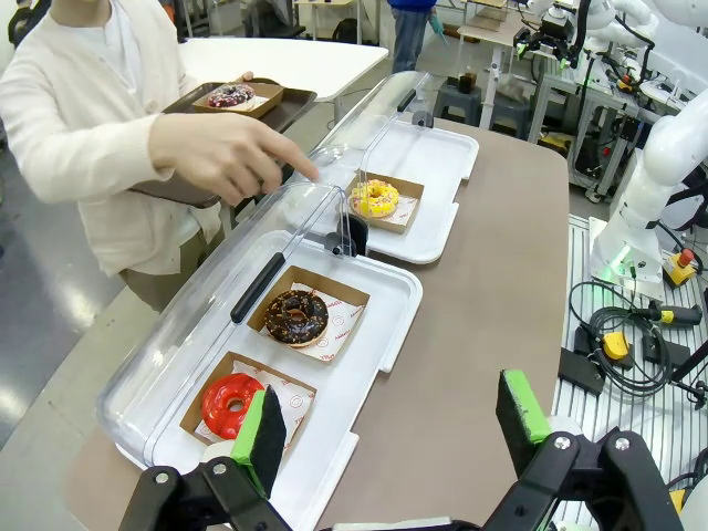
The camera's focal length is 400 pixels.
Which side edge of the image, right or left, would the red donut @ column 235, row 387 reach if pushed sideways along the longest route out?
right
If the image were spun a whole turn in its own plane, would the red donut @ column 235, row 387 lie to the right or left of the yellow donut @ column 374, row 198?
left
Considering only the yellow donut @ column 374, row 198 and the red donut @ column 235, row 387, is the yellow donut @ column 374, row 198 in the background or the foreground?
the background
Suppose the photo is turned upside down. Does the yellow donut @ column 374, row 198 end up nearer the top than the red donut @ column 235, row 387?
no
